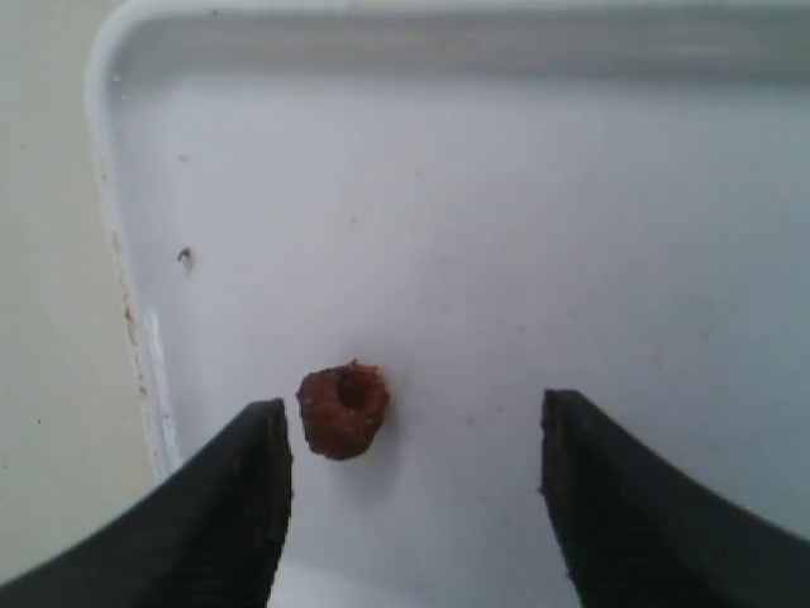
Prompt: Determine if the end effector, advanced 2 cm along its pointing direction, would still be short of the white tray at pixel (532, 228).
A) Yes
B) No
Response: A)

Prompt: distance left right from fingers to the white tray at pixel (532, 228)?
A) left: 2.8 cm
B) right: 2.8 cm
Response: B)

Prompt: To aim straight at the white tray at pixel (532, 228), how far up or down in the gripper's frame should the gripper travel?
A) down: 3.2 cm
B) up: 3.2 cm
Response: B)

